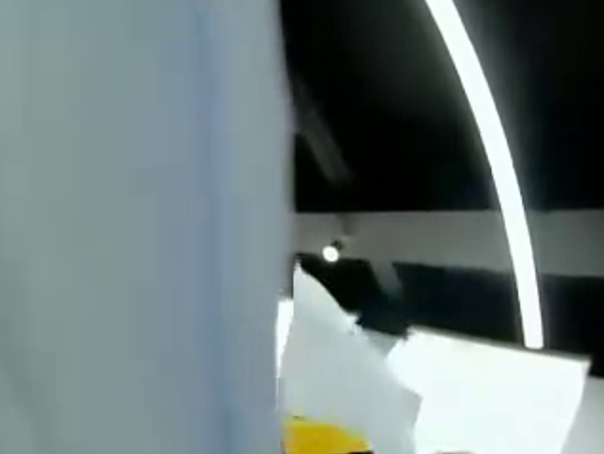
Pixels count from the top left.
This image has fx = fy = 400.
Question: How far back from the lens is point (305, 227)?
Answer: ~12.5 ft

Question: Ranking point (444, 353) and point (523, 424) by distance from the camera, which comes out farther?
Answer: Point (444, 353)

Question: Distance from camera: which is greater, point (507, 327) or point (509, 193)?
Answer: Point (507, 327)

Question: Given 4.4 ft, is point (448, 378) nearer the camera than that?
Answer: No

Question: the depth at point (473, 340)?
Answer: ~10.4 ft

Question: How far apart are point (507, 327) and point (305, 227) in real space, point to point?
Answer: ~6.8 ft

